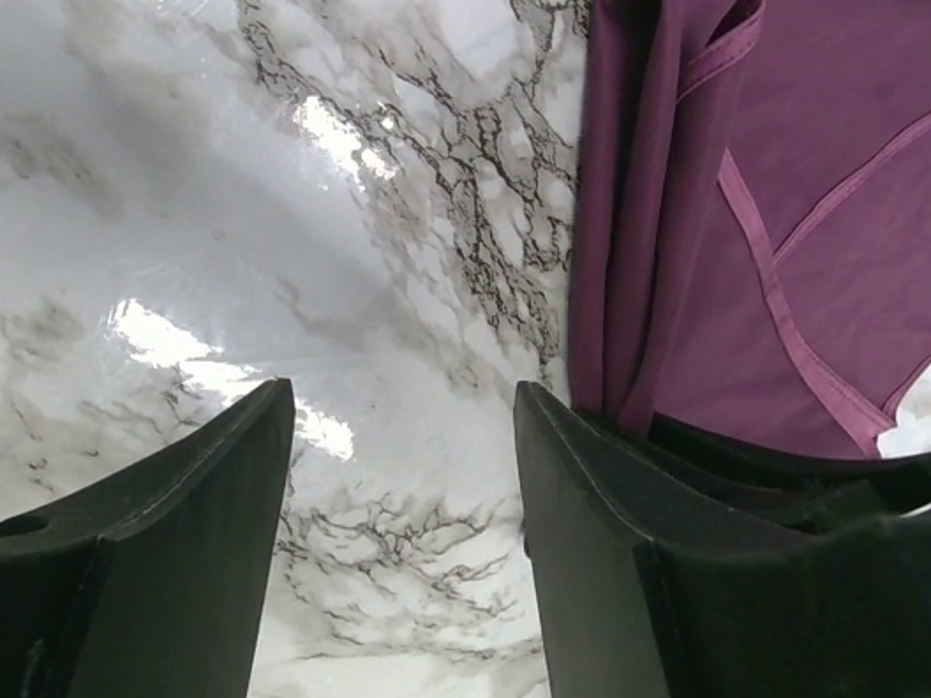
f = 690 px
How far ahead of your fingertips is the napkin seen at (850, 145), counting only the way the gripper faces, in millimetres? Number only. 153
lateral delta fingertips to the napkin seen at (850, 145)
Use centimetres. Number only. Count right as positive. +18.0
